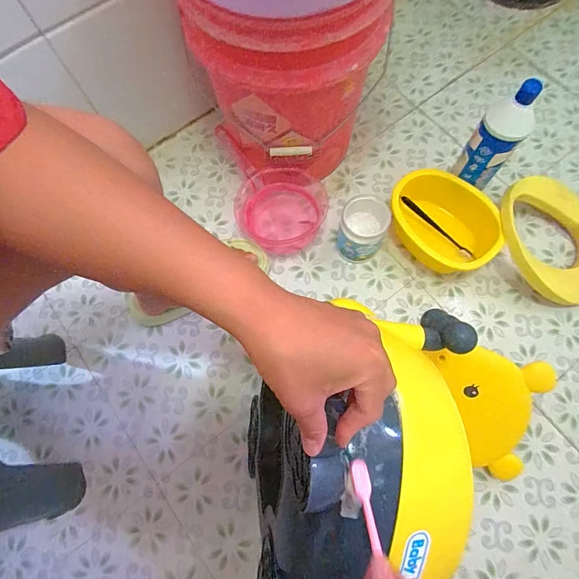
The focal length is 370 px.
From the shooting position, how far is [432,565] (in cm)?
34.9

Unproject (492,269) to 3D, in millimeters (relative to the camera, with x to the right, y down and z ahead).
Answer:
(406, -40, 735)

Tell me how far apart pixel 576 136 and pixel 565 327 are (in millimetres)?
454

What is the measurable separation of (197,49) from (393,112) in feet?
1.652

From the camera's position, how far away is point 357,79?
56.6 centimetres

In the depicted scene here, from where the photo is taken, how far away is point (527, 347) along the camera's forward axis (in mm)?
691

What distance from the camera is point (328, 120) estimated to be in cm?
61.2

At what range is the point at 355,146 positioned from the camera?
2.712ft

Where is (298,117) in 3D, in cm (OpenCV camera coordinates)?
(1.4, -27.6, 59.1)

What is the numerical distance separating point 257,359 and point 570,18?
1.252 metres

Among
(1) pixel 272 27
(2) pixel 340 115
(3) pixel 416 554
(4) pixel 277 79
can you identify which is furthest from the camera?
(2) pixel 340 115

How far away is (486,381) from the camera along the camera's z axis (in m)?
0.550

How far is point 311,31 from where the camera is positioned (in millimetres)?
450

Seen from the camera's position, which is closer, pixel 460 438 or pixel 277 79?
pixel 460 438

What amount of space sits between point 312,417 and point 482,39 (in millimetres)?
1083

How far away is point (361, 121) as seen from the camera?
33.38 inches

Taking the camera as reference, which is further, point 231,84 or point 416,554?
point 231,84

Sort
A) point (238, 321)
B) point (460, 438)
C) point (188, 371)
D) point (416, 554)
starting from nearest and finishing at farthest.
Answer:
point (238, 321) → point (416, 554) → point (460, 438) → point (188, 371)

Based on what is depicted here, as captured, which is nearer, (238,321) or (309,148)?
(238,321)

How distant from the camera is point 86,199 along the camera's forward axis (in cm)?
20.7

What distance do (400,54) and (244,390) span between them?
2.869 feet

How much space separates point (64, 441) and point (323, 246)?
60.3 centimetres

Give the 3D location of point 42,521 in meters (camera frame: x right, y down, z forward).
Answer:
(-0.420, 0.393, 0.623)
